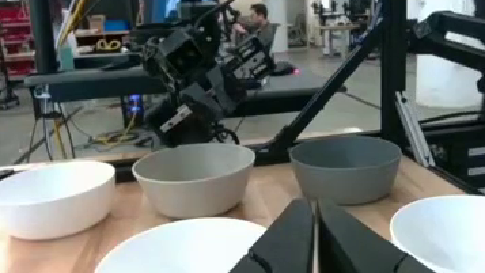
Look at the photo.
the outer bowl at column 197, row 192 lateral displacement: Left 10.0 cm.
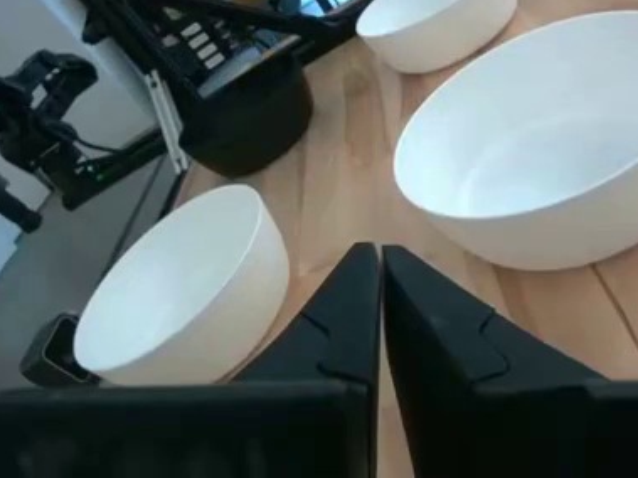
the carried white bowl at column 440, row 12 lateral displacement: Right 7.2 cm.
